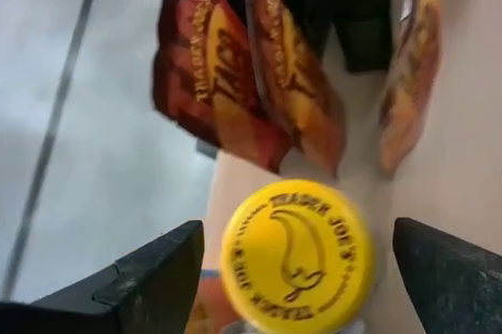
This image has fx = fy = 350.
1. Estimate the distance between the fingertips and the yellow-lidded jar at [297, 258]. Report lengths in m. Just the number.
0.008
